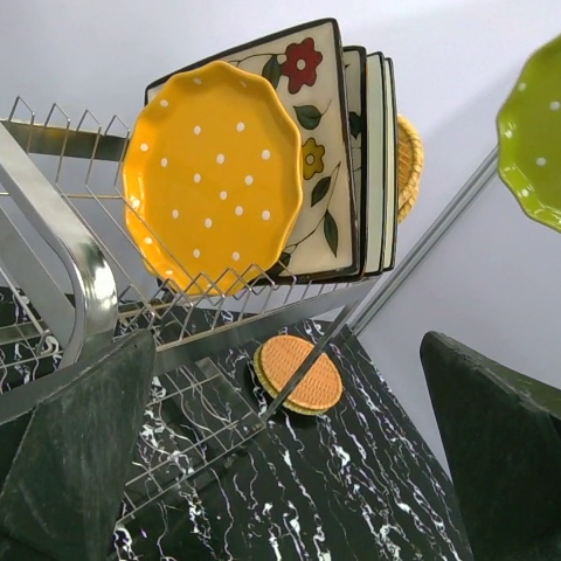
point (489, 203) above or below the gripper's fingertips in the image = above
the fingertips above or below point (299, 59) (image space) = below
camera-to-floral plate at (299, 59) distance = 15 inches
